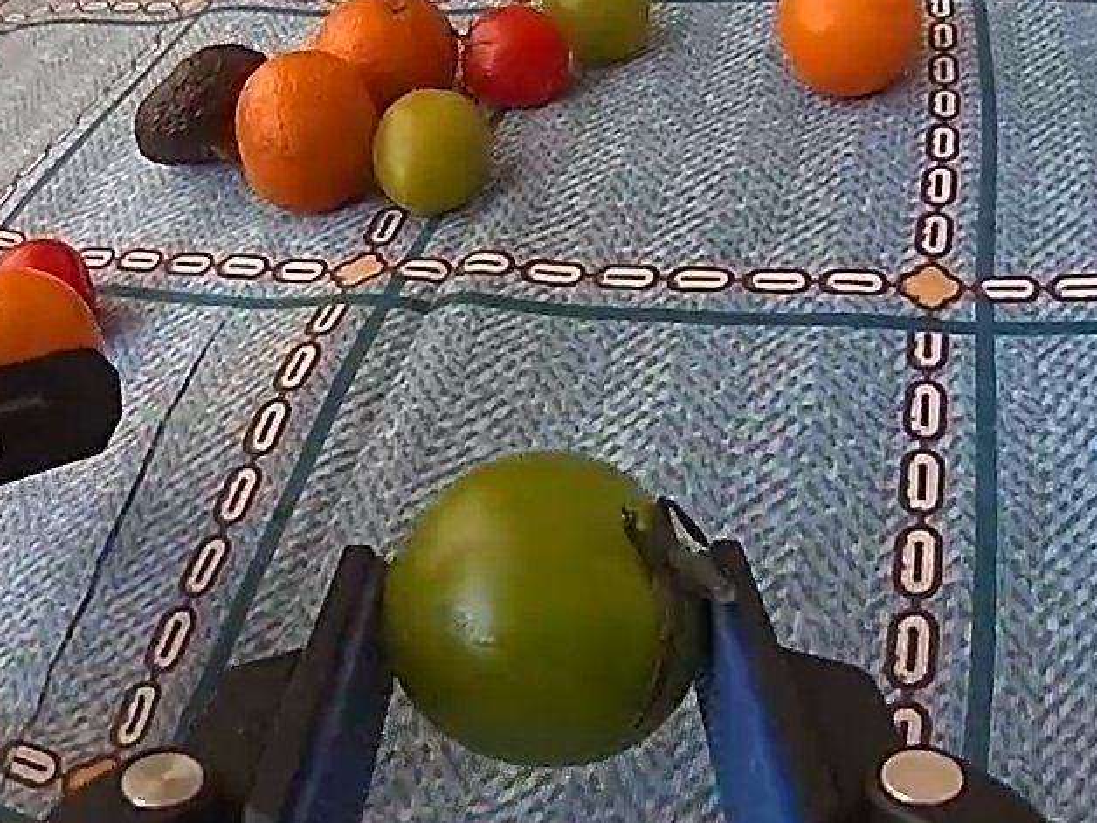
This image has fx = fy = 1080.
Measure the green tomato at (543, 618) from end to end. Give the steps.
Real size ≈ 3.4 cm
Endpoints: (464, 471), (616, 754)
Apparent size = sqrt((616 - 464)^2 + (754 - 471)^2) = 321 px
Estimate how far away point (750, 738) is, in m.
0.09
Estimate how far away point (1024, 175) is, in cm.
22.5
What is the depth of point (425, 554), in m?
0.11
